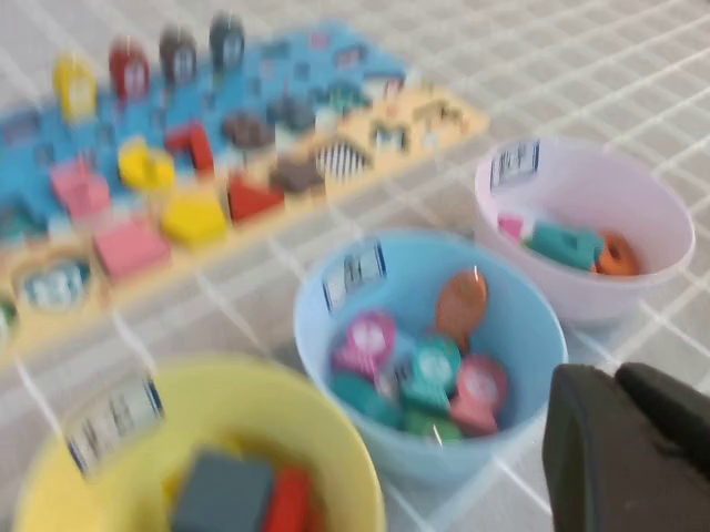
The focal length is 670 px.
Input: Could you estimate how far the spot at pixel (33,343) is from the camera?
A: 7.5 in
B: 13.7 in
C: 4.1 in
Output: B
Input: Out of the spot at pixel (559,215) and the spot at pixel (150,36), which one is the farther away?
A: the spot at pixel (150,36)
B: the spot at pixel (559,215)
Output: A
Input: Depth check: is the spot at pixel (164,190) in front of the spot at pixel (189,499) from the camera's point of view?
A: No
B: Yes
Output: A
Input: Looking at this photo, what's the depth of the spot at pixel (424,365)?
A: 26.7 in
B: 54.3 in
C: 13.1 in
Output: C
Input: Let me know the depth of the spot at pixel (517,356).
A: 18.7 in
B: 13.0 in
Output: B
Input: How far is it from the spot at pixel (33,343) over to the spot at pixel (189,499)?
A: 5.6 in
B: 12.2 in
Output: A
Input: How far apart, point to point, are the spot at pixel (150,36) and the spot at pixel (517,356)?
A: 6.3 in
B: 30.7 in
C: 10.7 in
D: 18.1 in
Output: D
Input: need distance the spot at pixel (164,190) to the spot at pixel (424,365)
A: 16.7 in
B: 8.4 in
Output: B
